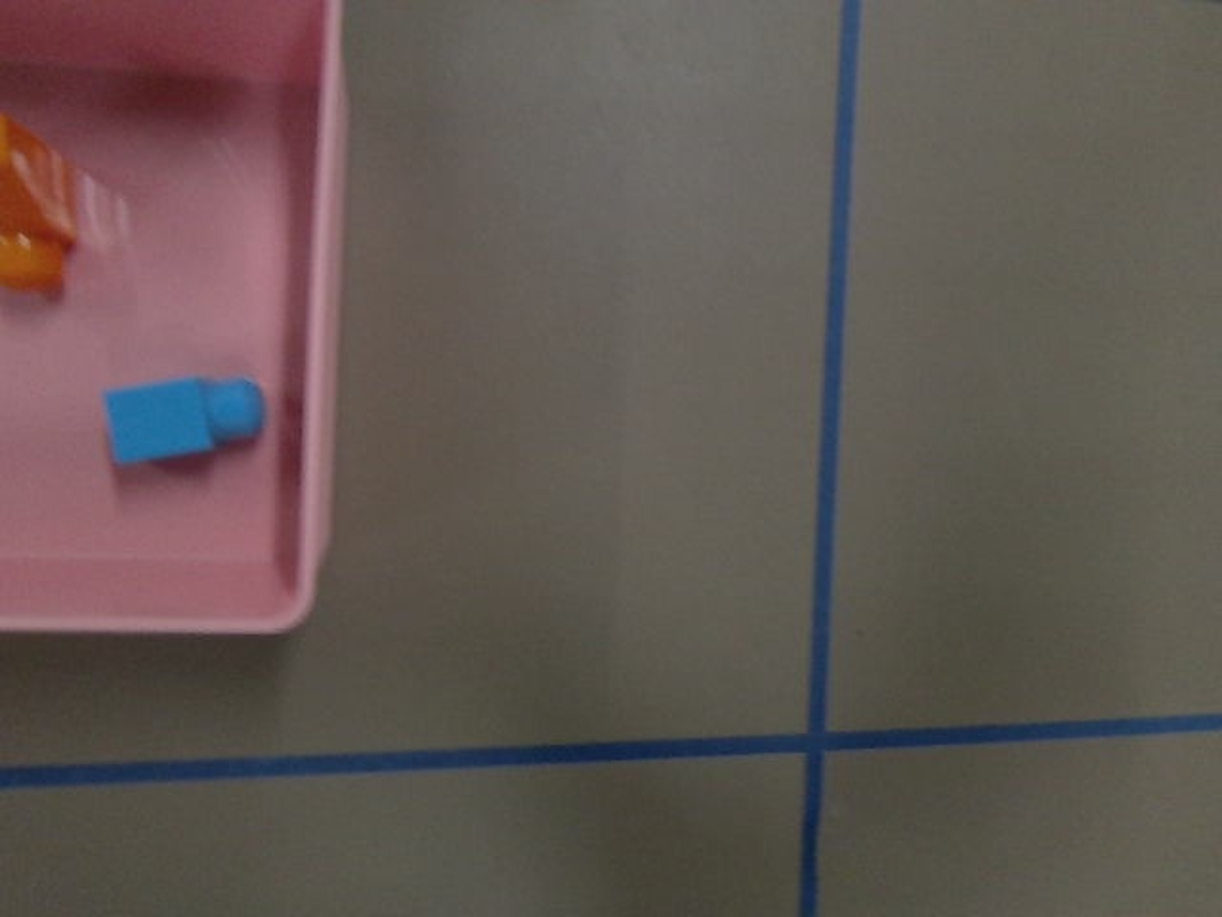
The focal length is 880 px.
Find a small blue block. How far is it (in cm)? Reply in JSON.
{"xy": [172, 419], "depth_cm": 36.6}
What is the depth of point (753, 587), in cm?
44.4
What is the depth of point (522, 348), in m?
0.421
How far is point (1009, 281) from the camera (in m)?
0.463
